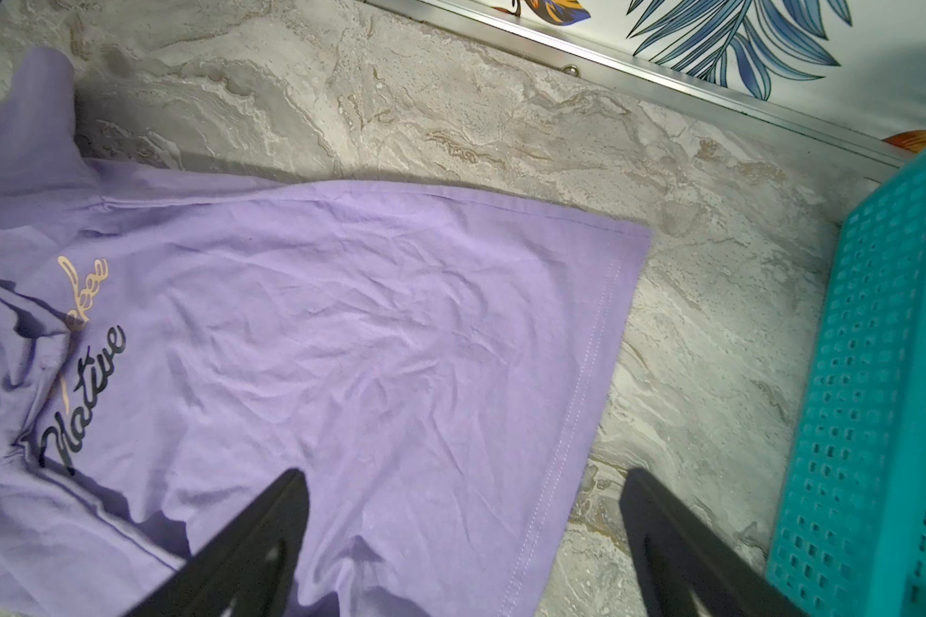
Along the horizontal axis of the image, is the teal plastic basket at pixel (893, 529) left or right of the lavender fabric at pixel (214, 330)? right
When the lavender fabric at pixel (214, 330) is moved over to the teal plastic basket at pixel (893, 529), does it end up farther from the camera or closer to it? closer
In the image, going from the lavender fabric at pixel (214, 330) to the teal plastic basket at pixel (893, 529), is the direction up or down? down
